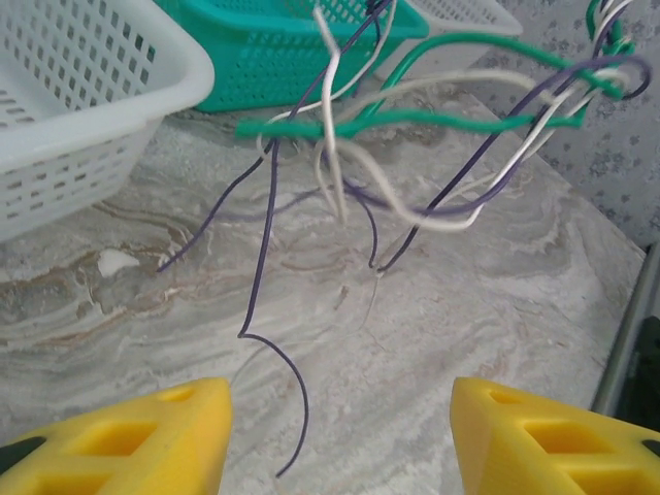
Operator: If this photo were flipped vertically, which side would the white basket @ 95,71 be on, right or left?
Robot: Left
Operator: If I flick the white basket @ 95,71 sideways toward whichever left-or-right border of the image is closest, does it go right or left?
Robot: Left
